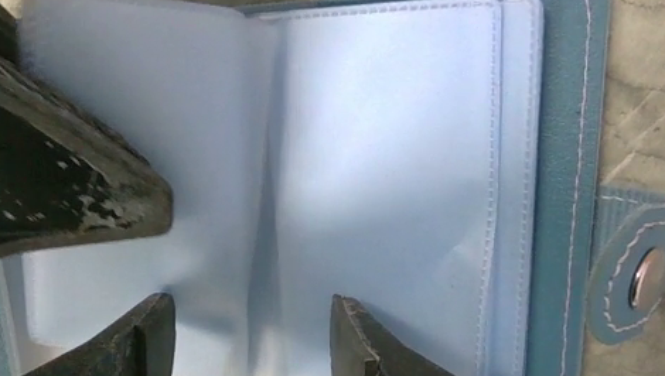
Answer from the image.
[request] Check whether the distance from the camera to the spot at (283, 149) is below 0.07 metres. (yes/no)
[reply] No.
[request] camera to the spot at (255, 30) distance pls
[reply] I'd estimate 0.140 metres.
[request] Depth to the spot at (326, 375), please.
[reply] Maybe 0.156 metres.
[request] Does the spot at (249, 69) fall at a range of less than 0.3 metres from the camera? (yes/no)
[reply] Yes.
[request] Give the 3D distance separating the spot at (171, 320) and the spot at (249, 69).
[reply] Just about 0.060 metres.
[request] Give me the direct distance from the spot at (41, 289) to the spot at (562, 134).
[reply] Just about 0.122 metres.
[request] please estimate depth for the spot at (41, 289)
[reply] It's 0.140 metres away.
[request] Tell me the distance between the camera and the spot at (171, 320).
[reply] It's about 0.138 metres away.
